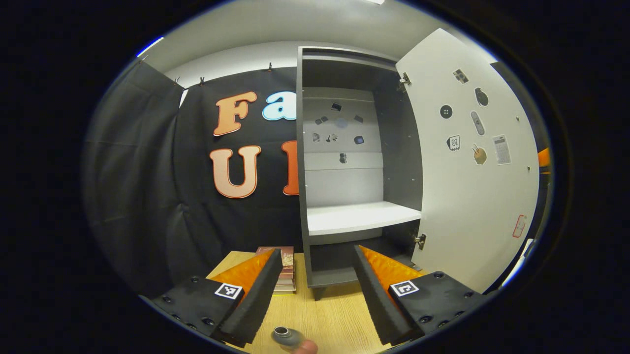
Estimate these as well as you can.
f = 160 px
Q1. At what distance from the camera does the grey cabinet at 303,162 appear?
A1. 349 mm.

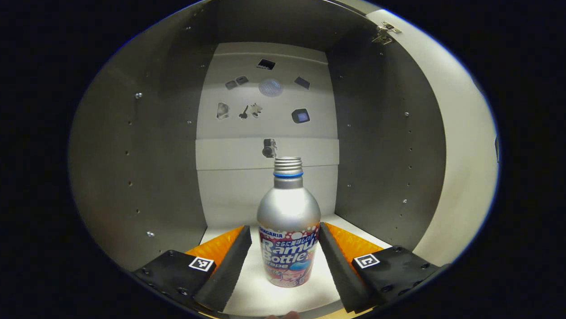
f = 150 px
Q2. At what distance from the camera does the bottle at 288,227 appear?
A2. 103 mm.

